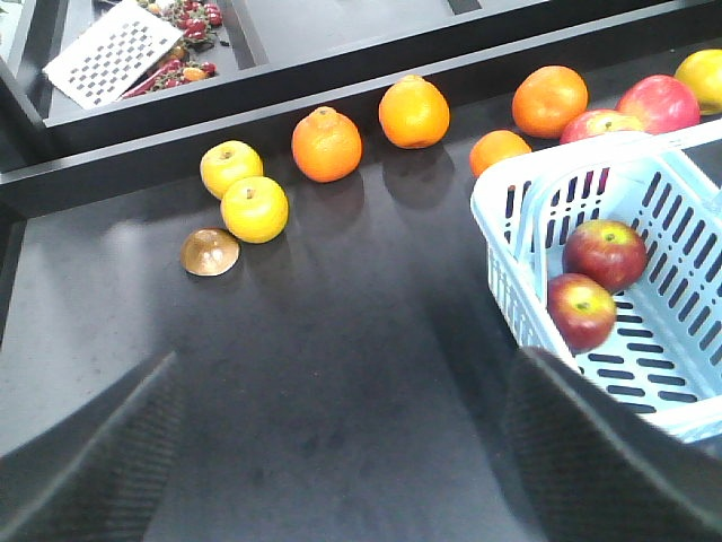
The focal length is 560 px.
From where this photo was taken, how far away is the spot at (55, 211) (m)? 0.788 m
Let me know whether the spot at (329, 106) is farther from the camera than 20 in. yes
